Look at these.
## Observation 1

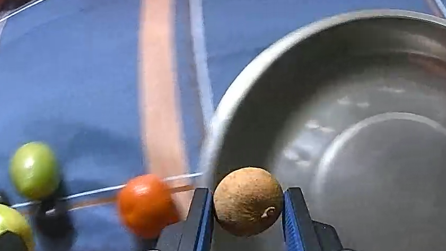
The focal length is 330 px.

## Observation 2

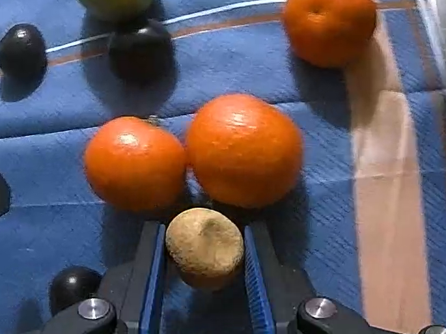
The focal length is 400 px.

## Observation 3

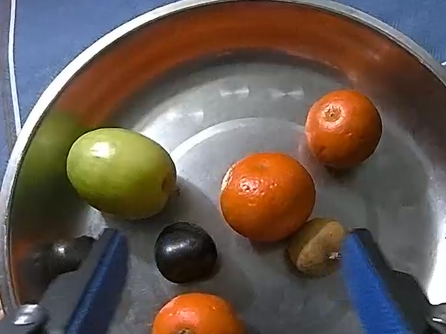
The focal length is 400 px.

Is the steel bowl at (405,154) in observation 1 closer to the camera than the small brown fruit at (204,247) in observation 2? no
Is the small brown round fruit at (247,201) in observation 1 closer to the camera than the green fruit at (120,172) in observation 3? yes
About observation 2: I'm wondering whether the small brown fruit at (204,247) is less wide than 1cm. no
